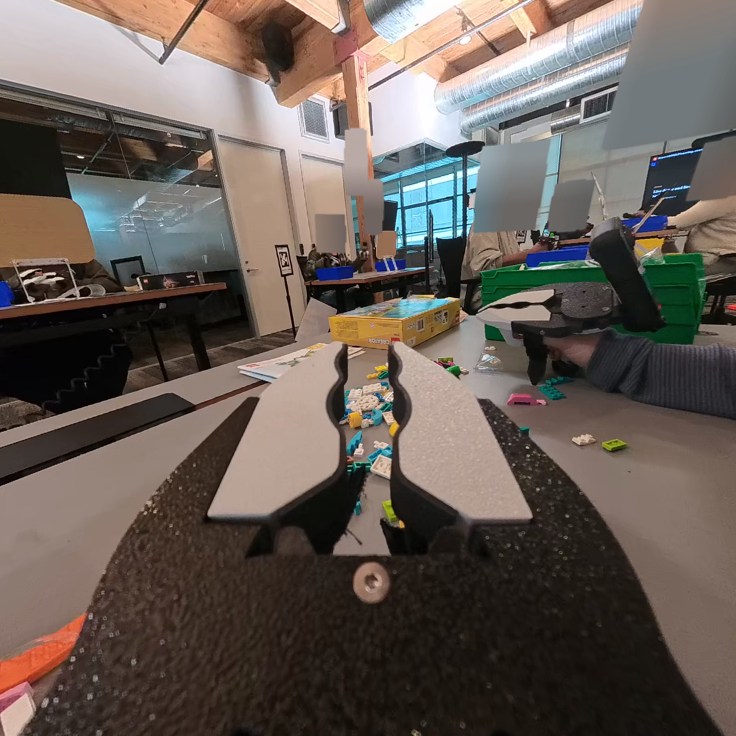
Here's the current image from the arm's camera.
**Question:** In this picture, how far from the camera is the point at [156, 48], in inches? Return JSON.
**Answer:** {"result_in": 117.8}

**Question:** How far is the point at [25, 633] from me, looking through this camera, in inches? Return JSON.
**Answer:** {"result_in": 6.3}

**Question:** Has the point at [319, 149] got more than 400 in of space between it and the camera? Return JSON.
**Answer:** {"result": false}

